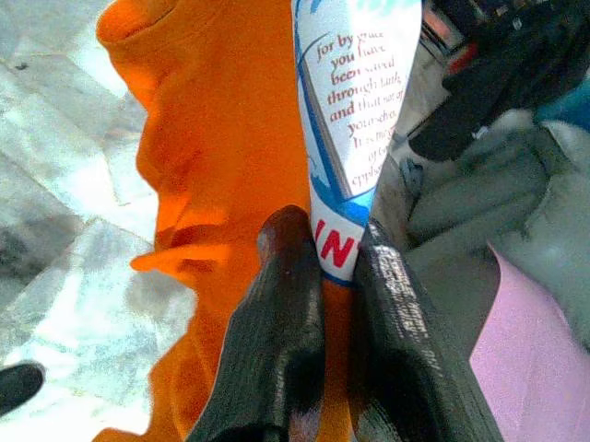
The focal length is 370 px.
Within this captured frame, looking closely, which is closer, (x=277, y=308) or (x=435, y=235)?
(x=277, y=308)

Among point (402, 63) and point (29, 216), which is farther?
point (29, 216)

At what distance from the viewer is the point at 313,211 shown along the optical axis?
7.1cm

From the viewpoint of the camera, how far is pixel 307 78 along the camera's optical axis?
64 mm

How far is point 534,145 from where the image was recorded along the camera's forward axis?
86.1cm

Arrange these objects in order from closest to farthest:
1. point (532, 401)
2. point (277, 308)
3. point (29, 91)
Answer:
point (277, 308), point (532, 401), point (29, 91)

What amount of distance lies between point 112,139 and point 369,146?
0.904 metres

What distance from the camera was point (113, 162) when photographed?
2.719ft

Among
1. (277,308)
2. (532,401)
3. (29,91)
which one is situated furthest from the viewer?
(29,91)

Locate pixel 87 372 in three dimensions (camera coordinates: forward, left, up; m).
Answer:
(0.668, 0.368, -0.279)

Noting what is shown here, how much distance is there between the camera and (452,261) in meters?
0.801

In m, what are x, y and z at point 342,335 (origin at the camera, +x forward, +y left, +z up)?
(0.071, -0.009, -0.023)

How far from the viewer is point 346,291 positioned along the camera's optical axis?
0.072m

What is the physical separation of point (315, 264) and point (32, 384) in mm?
754

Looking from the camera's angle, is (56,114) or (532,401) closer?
(532,401)

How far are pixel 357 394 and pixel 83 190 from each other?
2.764 ft

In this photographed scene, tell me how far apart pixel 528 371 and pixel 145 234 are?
763 mm

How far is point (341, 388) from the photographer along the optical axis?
0.236 feet

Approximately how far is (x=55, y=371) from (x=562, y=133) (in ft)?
3.669

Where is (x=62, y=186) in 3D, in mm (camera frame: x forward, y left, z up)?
(761, 470, 60)

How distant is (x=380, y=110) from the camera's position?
2.48 inches

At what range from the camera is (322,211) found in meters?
0.069

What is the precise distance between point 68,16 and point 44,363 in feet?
2.600
